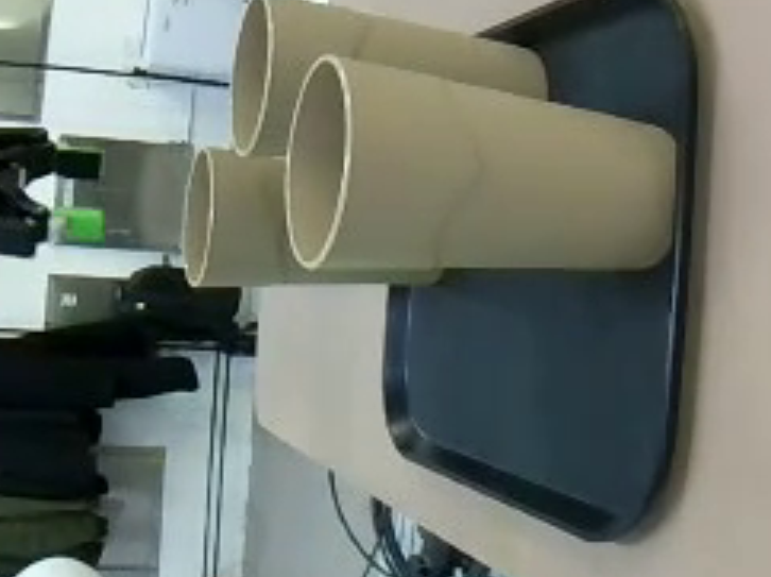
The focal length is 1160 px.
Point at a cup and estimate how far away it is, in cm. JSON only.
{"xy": [418, 170], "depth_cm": 43.2}
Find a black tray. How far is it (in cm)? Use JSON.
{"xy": [533, 384], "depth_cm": 61.0}
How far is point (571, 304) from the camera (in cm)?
57.3
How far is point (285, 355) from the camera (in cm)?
109.2
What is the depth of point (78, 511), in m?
3.92
